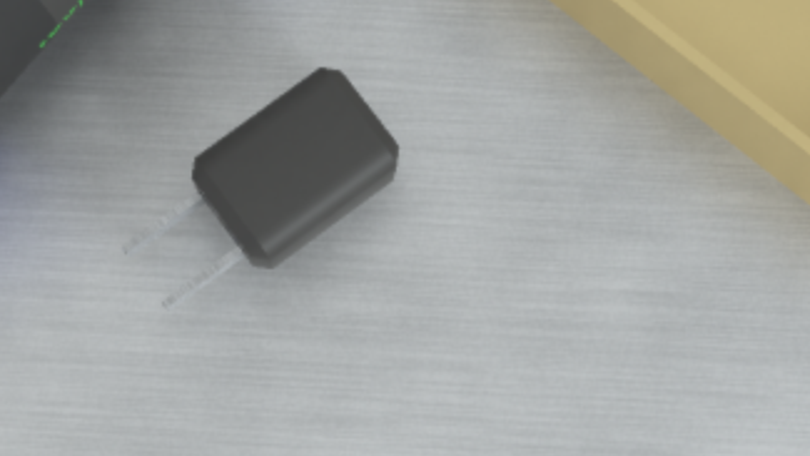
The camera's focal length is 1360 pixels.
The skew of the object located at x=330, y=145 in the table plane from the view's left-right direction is 37°.
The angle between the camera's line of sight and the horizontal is 80°.
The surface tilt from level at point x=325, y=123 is 0°.
